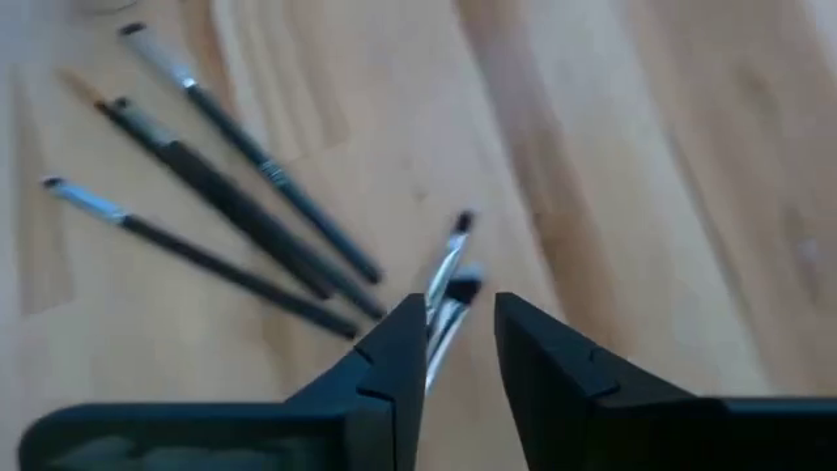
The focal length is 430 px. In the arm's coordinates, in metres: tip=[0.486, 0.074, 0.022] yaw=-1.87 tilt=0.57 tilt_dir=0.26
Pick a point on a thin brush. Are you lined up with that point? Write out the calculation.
Thin brush: at (446, 262)
Where the gripper would land: (484, 304)
Error right in the image ~ -0.011 m
Error up in the image ~ 0.013 m
Image right, in the arm's axes = (cos(yaw), sin(yaw)) = (cos(-1.87), sin(-1.87)) = (-0.295, -0.956)
Image up, in the arm's axes = (-sin(yaw), cos(yaw)) = (0.956, -0.295)
Move = error right * image right + error up * image up = -0.011 * (-0.295, -0.956) + 0.013 * (0.956, -0.295) = (0.016, 0.007) m
Goal = tip + move = (0.486, 0.074) + (0.016, 0.007) = (0.502, 0.081) m
Distance to move = sqrt(0.016**2 + 0.007**2) = 0.017 m
Lined up (within 0.02 m)? 0.017 < 0.02, so yes
